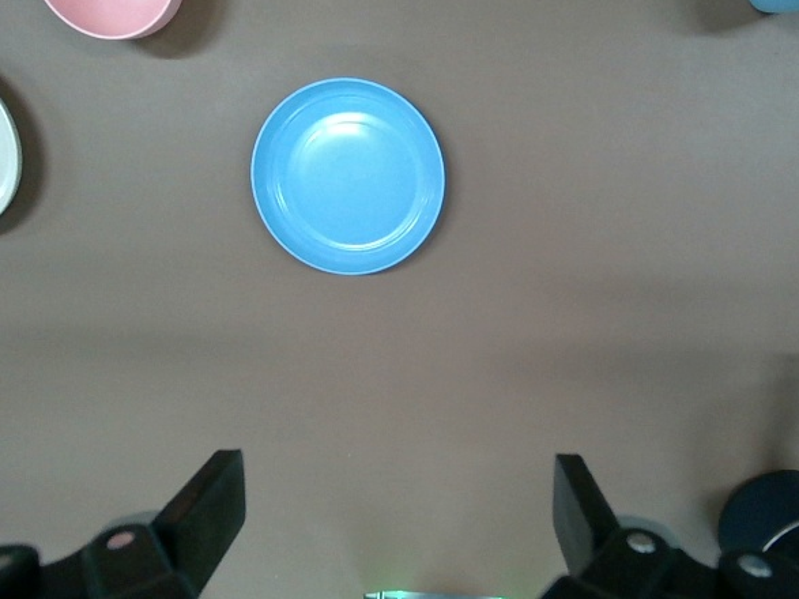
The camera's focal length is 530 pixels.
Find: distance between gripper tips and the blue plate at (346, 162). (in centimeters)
43.4
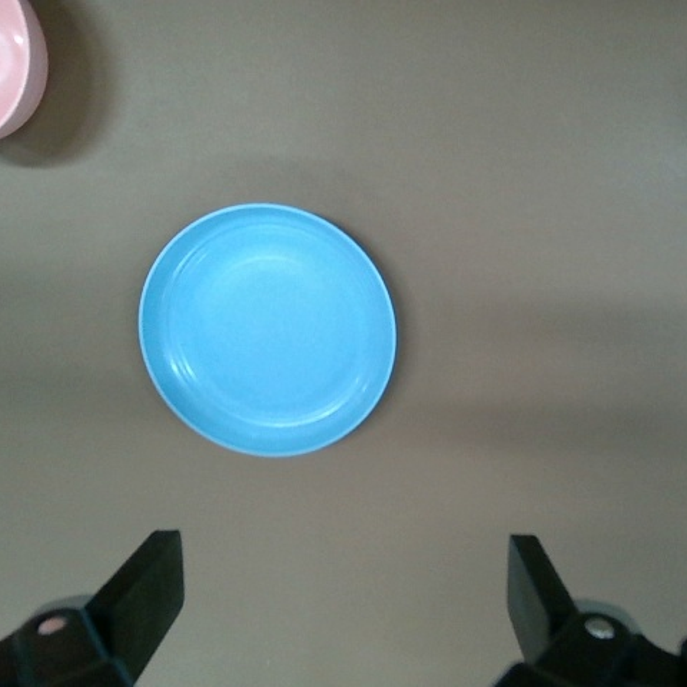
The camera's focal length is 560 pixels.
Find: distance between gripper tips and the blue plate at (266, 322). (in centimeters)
30.0
